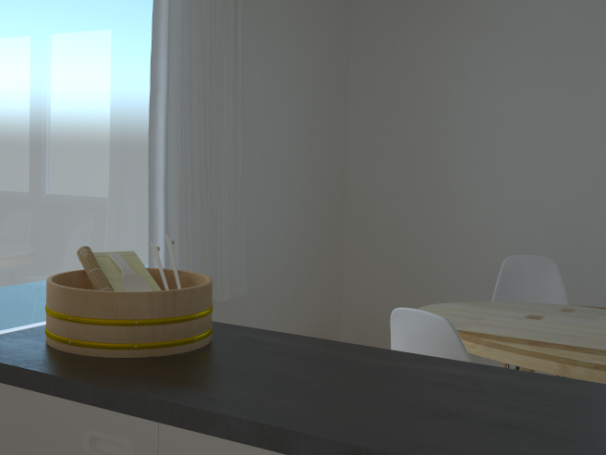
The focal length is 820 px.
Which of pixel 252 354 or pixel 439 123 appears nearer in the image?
pixel 252 354

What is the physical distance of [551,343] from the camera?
301 cm

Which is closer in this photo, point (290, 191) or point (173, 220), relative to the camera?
point (173, 220)

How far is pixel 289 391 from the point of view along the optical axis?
1.49 metres

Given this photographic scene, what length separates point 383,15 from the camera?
5.44 meters

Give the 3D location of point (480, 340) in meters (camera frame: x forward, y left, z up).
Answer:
(3.05, -0.65, -0.41)

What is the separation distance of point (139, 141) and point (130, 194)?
0.26 metres

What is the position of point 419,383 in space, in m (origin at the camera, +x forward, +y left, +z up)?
(1.59, -0.22, -0.30)

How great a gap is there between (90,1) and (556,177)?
292 cm

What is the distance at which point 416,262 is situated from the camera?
17.8ft

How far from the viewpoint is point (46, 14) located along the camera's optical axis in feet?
10.9

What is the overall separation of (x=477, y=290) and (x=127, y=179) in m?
2.47

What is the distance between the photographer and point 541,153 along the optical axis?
500 cm

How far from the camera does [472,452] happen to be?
1.22m

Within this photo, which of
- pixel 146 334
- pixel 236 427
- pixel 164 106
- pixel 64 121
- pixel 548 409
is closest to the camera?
pixel 236 427

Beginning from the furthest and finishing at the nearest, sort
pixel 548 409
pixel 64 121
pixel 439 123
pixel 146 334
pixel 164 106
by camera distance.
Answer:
pixel 439 123 > pixel 164 106 > pixel 64 121 > pixel 146 334 > pixel 548 409

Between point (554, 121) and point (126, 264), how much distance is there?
3607 mm

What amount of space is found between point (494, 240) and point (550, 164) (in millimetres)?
578

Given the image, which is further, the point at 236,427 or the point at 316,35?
the point at 316,35

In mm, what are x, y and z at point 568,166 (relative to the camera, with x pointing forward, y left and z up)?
(4930, -1573, 366)

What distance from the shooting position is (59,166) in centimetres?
345

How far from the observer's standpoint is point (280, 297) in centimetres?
498

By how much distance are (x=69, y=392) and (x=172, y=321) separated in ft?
0.92
